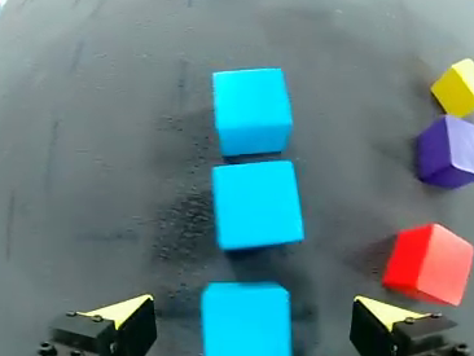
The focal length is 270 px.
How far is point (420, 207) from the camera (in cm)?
13.2
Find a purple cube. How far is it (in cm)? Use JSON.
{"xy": [451, 146], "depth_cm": 10.7}
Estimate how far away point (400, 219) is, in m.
0.130
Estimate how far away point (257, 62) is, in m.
0.147
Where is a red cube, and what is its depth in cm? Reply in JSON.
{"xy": [430, 260], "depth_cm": 9.5}
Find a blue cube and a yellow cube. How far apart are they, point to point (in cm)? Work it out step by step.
Blue cube: pixel (253, 110), depth ≈ 10.7 cm
Yellow cube: pixel (462, 88), depth ≈ 12.4 cm
Offset across the image ≈ 13.8 cm
Depth offset = 12.4 - 10.7 = 1.7 cm
Total distance = sqrt(offset across the image^2 + depth offset^2) = sqrt(13.8^2 + 1.7^2) = 13.9 cm
